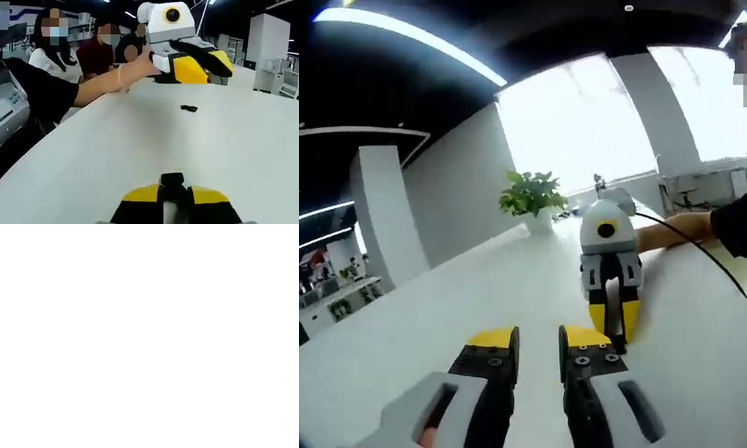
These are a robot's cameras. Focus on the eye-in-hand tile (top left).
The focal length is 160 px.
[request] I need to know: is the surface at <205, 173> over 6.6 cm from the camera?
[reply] Yep.
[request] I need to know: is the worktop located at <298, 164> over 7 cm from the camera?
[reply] Yep.
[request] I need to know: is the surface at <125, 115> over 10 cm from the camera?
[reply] Yep.
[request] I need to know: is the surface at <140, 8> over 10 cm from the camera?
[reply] Yep.
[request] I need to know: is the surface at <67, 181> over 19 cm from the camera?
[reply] Nope.
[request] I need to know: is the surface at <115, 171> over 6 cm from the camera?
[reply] Yep.
